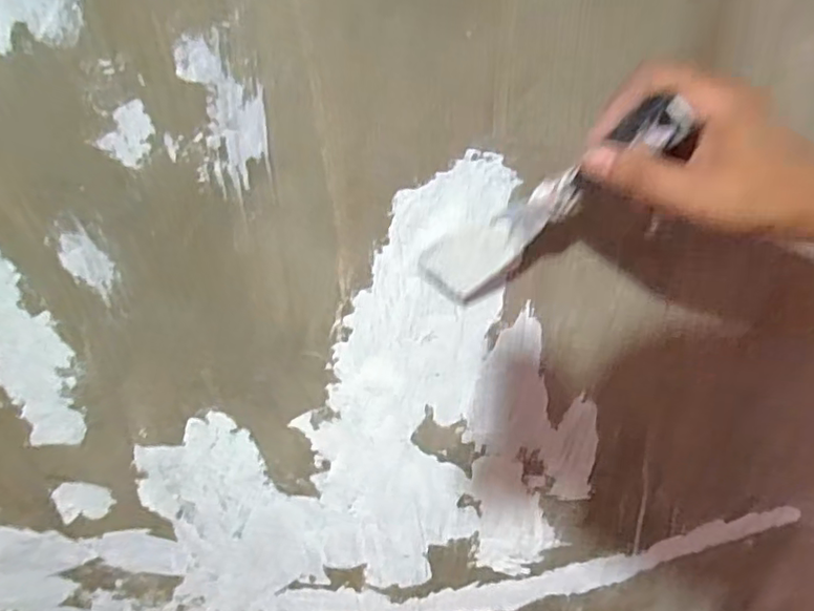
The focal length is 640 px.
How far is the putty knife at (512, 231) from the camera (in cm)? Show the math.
Edge pixels: (434, 286), (691, 112)
True size across the line of sight ~ 20.1 cm
Apparent size = sqrt((691 - 434)**2 + (286 - 112)**2) = 310 px
Distance = focal length * true size / apparent size = 640 * 20.1 / 310 = 41.5 cm
